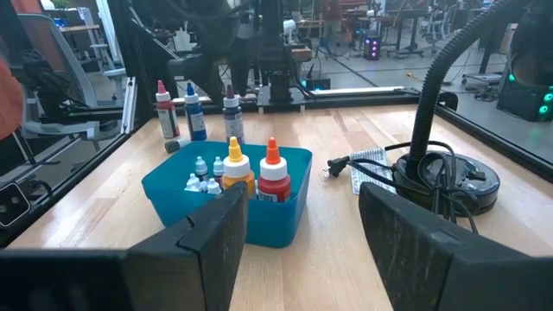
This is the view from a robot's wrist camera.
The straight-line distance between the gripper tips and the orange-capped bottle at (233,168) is 17.9 centimetres.
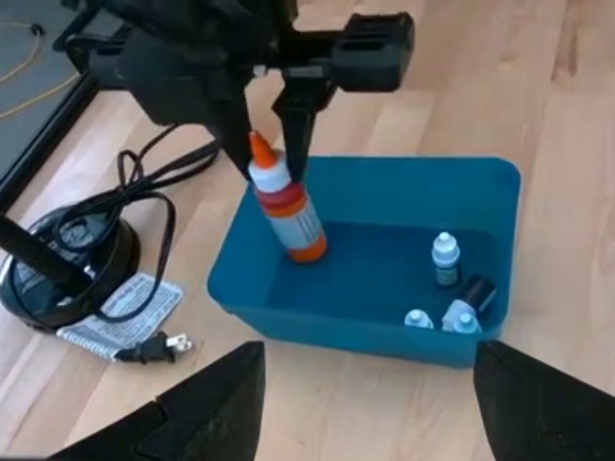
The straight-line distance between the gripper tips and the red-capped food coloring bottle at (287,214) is 24.8 centimetres.
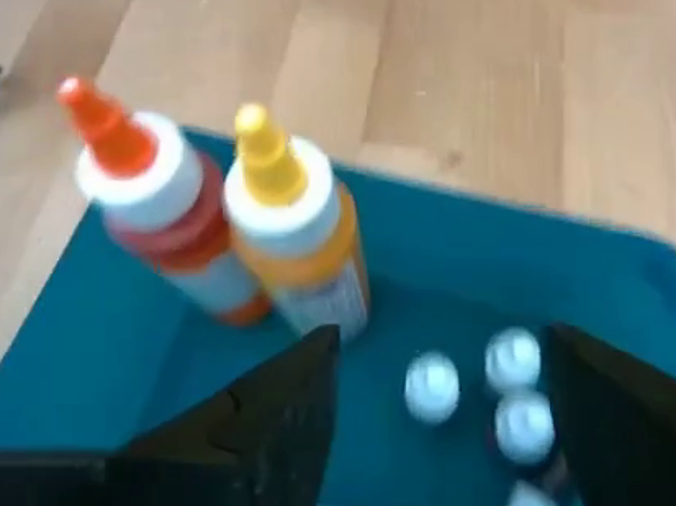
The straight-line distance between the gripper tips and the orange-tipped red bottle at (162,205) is 8.2 centimetres.
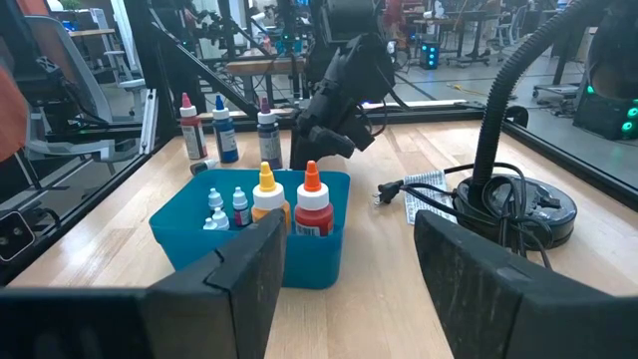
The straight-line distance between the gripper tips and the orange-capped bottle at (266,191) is 17.6 centimetres.
